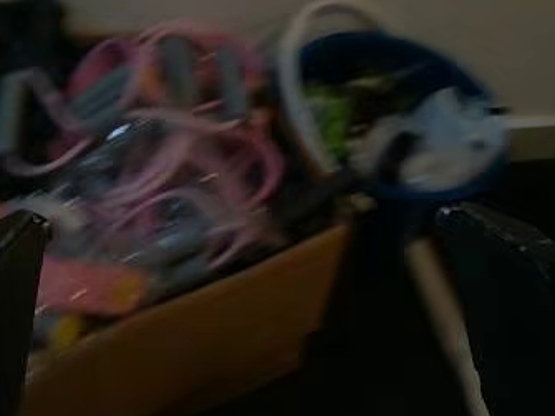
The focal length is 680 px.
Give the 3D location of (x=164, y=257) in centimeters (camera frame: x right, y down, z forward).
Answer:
(-11.2, 4.9, 67.0)

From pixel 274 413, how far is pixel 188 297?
35.8cm

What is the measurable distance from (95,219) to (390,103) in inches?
17.86

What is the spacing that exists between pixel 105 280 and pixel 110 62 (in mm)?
288

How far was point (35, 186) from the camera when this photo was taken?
0.713 meters

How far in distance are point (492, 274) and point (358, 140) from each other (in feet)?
2.688

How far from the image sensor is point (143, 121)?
0.716m

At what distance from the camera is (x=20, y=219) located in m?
0.099

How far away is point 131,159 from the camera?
73.1 cm

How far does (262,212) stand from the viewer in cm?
72.3

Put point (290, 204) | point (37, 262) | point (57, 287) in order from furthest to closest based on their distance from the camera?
point (290, 204) > point (57, 287) > point (37, 262)

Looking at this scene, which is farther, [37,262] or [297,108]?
[297,108]

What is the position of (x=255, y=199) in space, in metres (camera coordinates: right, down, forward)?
(-0.025, -0.010, 0.759)

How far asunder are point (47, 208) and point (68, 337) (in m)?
0.151

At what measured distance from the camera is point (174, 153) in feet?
2.349

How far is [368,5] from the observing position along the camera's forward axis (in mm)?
961

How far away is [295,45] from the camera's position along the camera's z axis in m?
0.843

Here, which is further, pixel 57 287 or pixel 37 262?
pixel 57 287

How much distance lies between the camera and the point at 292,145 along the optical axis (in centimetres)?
82.4

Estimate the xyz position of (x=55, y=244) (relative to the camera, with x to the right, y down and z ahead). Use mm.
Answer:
(-218, 36, 649)

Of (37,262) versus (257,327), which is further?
(257,327)

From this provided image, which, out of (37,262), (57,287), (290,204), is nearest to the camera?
(37,262)

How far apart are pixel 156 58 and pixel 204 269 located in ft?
0.866
